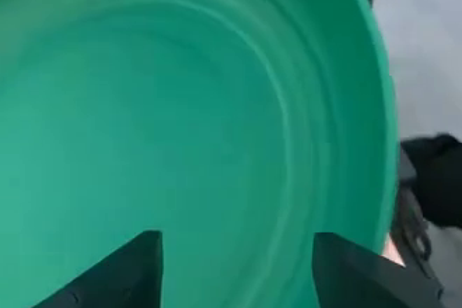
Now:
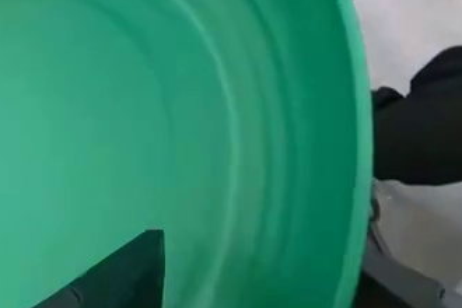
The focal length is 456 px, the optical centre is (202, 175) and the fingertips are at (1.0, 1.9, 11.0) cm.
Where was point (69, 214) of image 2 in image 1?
[140, 216]
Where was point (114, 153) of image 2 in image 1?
[179, 167]
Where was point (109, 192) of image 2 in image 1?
[175, 198]
